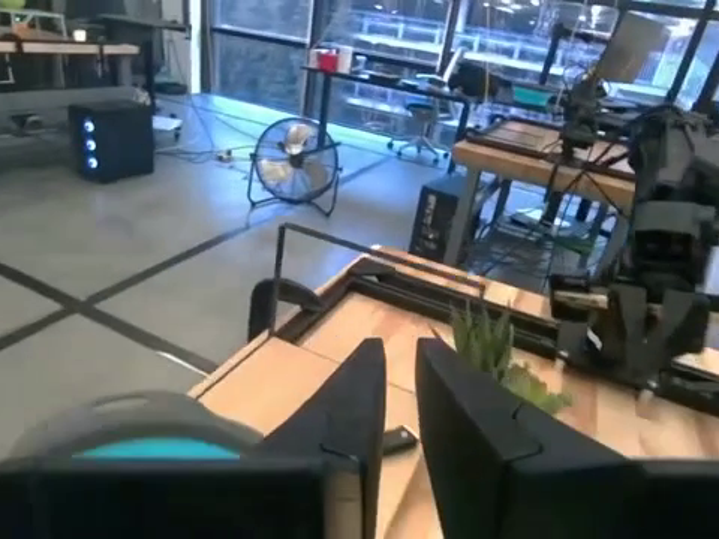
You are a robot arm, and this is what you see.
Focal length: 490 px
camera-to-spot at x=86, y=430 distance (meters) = 0.28
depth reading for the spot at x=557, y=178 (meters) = 1.65
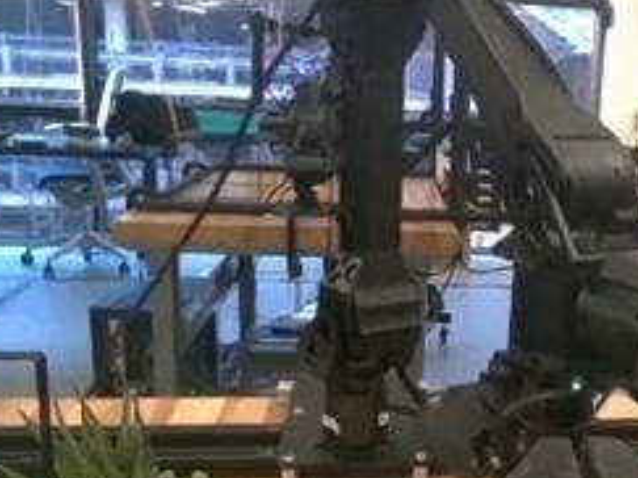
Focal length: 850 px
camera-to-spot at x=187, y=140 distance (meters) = 3.29
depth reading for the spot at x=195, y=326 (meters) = 2.35
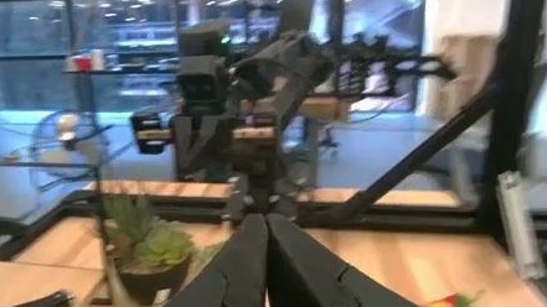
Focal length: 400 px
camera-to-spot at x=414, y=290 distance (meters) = 0.52
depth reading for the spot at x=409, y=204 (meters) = 0.74
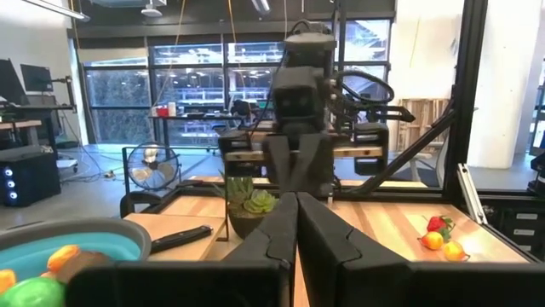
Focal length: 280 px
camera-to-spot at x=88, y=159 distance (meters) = 4.07
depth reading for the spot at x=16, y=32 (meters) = 3.72
